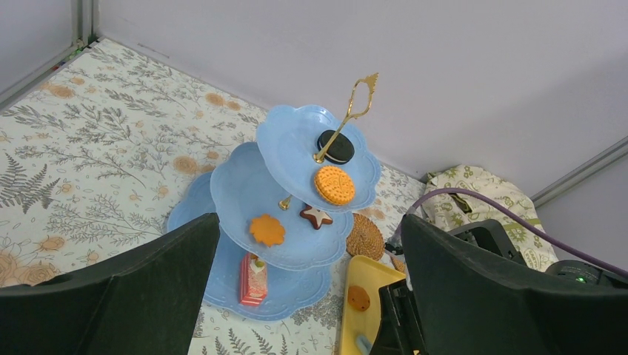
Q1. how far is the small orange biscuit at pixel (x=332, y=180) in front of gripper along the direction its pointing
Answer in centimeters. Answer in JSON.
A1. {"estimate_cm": 13.9}

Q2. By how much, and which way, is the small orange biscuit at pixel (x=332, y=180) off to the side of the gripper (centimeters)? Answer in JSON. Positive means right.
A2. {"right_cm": 2.1}

